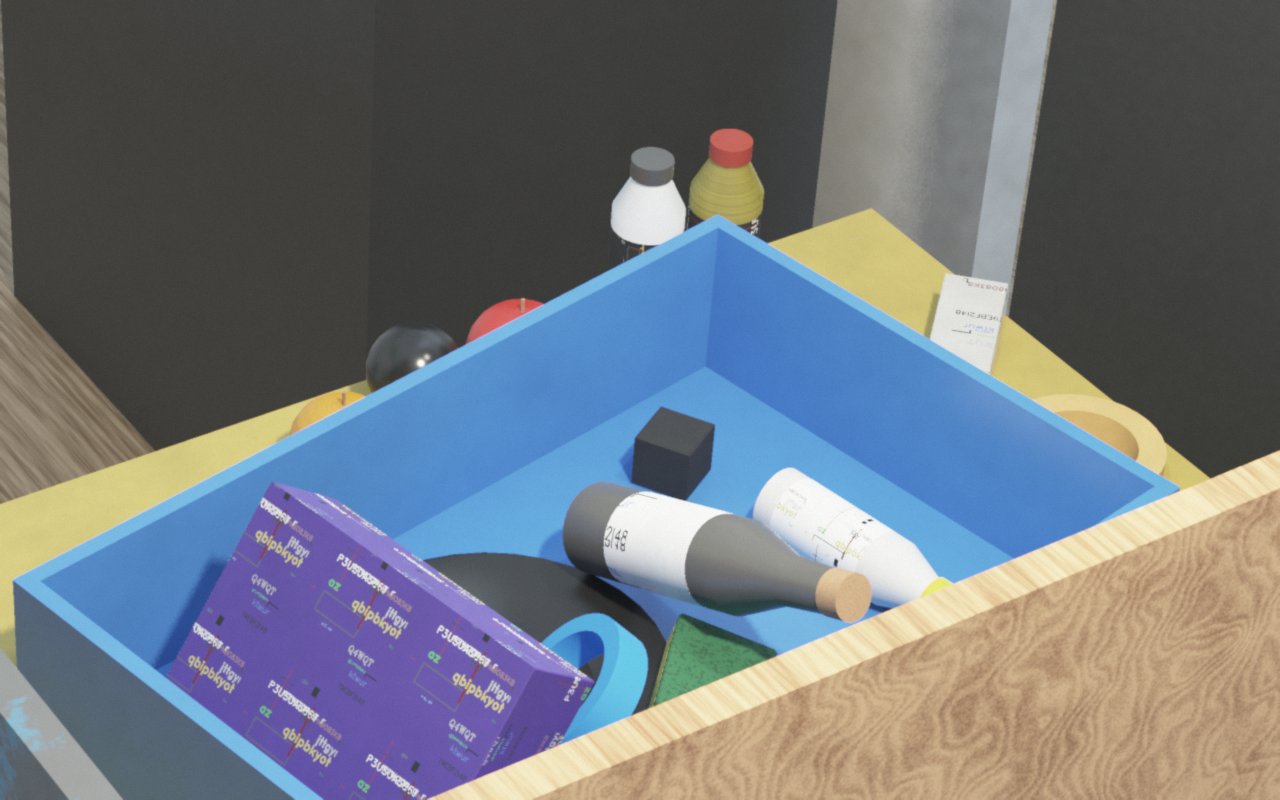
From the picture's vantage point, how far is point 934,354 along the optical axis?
2368 mm

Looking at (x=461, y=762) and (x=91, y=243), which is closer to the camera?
(x=461, y=762)

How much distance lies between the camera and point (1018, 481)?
2357 millimetres

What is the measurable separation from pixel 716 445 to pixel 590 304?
0.14 m

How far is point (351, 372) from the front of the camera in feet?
11.21

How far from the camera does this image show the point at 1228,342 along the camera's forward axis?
2690 mm

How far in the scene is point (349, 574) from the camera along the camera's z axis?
208.5cm

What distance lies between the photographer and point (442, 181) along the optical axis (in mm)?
3316

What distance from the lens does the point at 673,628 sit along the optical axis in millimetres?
2254

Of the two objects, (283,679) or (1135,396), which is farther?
(1135,396)

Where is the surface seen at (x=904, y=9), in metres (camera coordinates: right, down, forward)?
(0.260, -0.384, 3.576)

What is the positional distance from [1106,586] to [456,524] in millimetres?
908

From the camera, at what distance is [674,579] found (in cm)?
222.4

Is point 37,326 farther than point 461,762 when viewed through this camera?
Yes

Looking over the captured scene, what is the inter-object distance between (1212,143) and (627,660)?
2.421 ft

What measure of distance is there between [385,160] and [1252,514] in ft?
5.85

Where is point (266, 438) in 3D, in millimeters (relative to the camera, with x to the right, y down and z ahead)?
(-252, 26, 2447)
